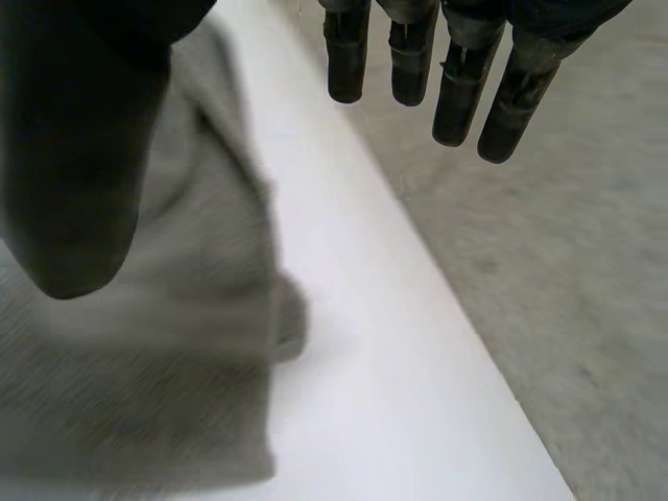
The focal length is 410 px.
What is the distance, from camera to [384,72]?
0.769 m

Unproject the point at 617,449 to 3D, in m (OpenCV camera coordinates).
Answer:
(0.395, 0.278, 0.560)

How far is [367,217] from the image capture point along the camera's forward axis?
58.9 cm

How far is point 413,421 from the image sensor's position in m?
0.387

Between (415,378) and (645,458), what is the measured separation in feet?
1.225

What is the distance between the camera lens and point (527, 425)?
0.607 meters

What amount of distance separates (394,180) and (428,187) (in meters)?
0.068

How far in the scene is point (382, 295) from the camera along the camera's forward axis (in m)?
0.484

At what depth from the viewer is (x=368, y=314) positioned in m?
0.437

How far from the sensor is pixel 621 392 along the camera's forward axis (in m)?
0.558

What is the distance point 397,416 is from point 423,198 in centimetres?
43.9

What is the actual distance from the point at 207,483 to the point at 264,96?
479mm

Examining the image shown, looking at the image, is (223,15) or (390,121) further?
(390,121)

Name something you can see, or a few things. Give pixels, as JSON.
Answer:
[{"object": "towel", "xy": [177, 344]}]

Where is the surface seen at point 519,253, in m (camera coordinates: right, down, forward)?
(0.293, 0.009, 0.635)

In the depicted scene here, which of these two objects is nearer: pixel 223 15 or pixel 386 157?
pixel 223 15

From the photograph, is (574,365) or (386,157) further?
(386,157)

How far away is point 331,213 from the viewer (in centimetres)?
50.5
